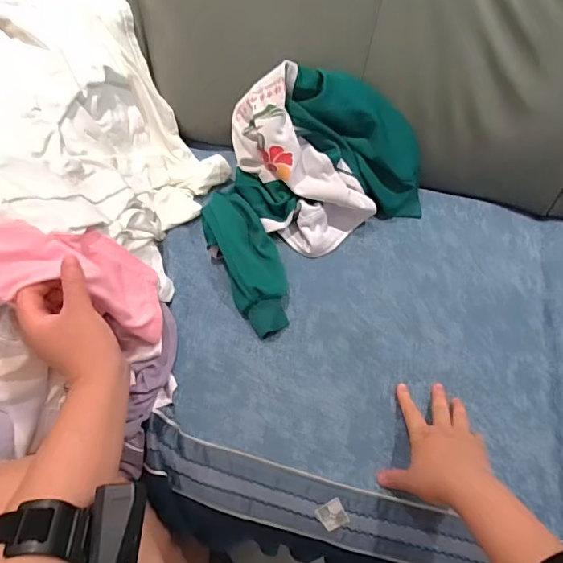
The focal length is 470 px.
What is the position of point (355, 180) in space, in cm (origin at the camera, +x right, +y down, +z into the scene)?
(11.2, -15.2, 70.1)

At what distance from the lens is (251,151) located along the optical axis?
0.696 meters

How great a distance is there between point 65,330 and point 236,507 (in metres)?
0.305

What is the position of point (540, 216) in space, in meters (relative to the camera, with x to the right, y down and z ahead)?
(0.445, -0.112, 0.801)

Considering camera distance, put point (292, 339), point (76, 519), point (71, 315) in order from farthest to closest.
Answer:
point (292, 339) → point (71, 315) → point (76, 519)

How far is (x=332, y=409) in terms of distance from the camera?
0.600 metres

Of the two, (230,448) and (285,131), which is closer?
(230,448)

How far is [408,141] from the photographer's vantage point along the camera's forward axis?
2.249 ft

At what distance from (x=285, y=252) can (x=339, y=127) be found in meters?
0.197

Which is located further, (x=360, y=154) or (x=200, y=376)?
(x=360, y=154)

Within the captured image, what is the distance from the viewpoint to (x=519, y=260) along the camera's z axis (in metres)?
0.736

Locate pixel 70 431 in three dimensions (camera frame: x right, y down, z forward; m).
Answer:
(-0.172, 0.122, 0.378)

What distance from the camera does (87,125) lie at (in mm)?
650

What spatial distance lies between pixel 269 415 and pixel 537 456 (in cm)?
35.0

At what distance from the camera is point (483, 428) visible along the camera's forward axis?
61.3cm

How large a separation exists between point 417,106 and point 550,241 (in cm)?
31.9

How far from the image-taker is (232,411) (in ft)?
1.974

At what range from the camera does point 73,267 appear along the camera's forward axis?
459 mm

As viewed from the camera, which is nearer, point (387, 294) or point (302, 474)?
point (302, 474)

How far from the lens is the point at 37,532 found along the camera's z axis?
1.056 feet

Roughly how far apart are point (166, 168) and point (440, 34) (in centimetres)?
46.2

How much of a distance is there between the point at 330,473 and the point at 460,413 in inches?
7.26

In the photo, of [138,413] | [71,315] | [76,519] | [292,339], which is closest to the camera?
[76,519]
